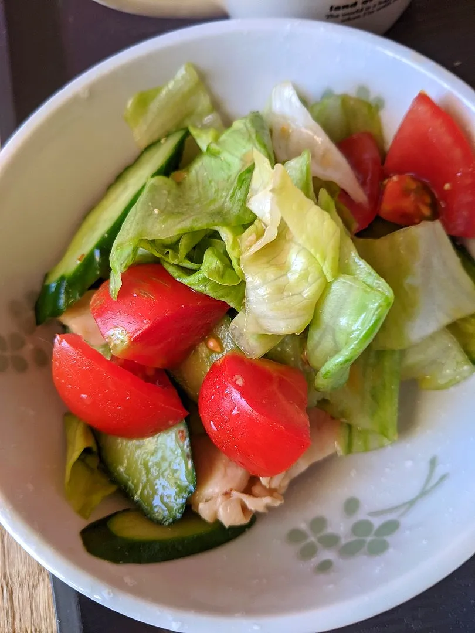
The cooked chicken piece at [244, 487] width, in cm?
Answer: 2.9
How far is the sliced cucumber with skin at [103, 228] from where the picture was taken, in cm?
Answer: 23.4
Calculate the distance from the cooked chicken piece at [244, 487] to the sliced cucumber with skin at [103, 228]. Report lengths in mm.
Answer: 87
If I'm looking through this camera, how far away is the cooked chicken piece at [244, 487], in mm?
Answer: 238
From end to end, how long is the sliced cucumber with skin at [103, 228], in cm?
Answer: 7.1
